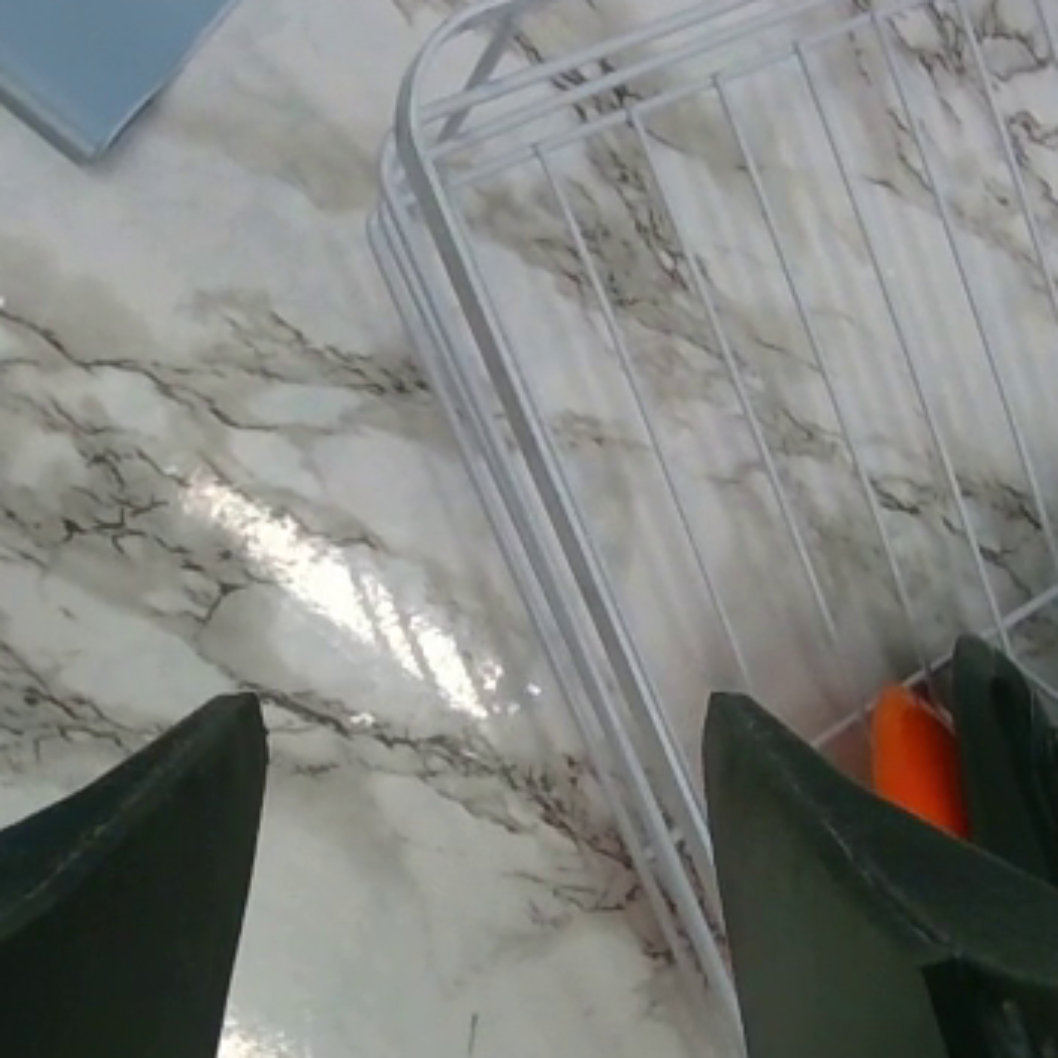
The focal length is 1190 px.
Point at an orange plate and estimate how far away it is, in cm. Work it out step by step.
Pixel: (914, 748)
Opposite edges: (872, 772), (956, 758)
Apparent size = sqrt((956 - 872)^2 + (772 - 758)^2) = 85 px
True size ≈ 2.3 cm
Depth = focal length * true size / apparent size = 1190 * 2.3 / 85 = 32.2 cm
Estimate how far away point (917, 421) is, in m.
0.396
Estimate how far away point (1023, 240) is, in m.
0.408
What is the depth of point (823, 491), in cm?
38.4
